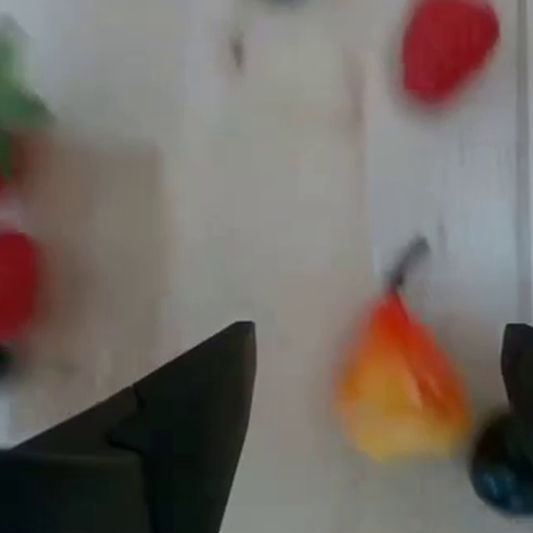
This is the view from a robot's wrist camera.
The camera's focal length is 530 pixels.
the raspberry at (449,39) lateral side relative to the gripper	right
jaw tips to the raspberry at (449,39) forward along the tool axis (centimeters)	4.4
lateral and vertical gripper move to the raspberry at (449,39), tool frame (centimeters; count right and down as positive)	1.8, -6.0
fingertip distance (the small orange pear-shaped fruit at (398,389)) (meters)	0.012
